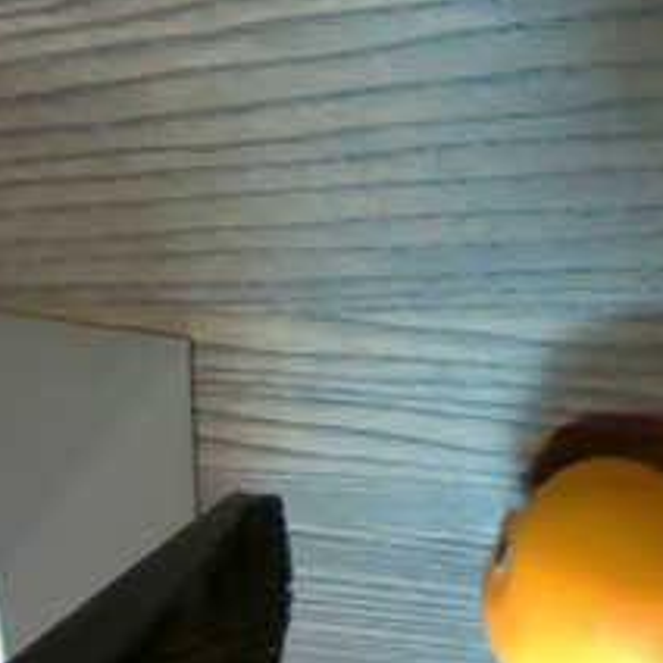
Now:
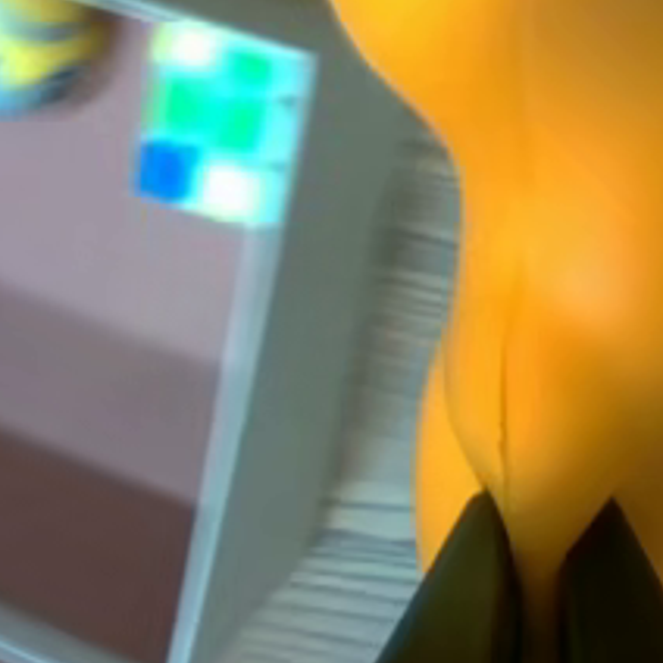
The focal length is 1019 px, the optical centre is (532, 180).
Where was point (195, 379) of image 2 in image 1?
out of view
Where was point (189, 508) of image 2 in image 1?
out of view
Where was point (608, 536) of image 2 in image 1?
on the gripper
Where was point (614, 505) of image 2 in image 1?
moved
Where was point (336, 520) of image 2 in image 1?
out of view
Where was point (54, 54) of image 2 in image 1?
out of view
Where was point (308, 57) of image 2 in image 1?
out of view
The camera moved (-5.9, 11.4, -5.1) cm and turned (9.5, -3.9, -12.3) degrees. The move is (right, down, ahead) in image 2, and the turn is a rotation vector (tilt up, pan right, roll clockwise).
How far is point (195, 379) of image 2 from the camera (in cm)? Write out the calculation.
Same point in image 1: out of view, so can't triangulate
Estimated depth: about 36.7 cm
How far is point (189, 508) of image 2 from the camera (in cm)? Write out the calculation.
Same point in image 1: out of view, so can't triangulate
Estimated depth: about 37.2 cm
